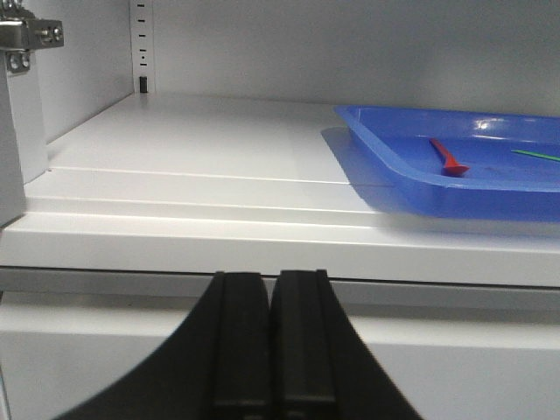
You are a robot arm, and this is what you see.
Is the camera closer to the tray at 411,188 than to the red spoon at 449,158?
yes

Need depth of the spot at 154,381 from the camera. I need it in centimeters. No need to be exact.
7 centimeters

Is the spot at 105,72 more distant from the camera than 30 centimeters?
yes

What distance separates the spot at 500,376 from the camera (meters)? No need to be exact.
0.27 meters

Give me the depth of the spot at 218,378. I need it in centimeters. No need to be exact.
7 centimeters

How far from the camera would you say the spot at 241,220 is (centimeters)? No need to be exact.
27 centimeters

